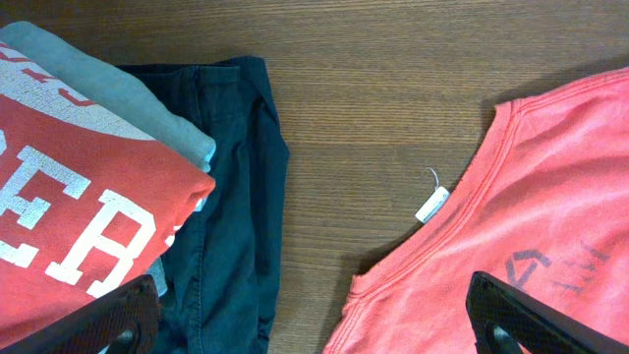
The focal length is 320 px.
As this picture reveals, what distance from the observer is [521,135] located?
10.11 inches

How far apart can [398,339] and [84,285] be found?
8.67 inches

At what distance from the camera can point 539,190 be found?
0.828 feet

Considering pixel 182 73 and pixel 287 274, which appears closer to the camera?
pixel 182 73

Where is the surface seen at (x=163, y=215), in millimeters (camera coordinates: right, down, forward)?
(-85, 21, 178)

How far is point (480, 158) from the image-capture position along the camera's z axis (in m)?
0.259

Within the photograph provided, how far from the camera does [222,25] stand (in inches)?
11.35

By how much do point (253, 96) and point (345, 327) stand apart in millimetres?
200

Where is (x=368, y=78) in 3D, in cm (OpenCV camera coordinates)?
(4.5, -8.6, 27.6)

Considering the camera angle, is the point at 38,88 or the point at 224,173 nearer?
the point at 38,88

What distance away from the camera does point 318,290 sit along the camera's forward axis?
0.864 ft

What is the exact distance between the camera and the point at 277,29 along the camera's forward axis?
28.6 centimetres

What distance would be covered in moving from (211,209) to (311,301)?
110 millimetres

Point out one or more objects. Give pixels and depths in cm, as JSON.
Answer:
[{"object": "dark navy garment", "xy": [241, 177], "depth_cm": 24.5}]

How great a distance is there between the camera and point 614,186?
248 mm

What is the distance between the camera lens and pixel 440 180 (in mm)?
264

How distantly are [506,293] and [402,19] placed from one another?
10.39 inches

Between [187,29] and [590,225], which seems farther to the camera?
[187,29]
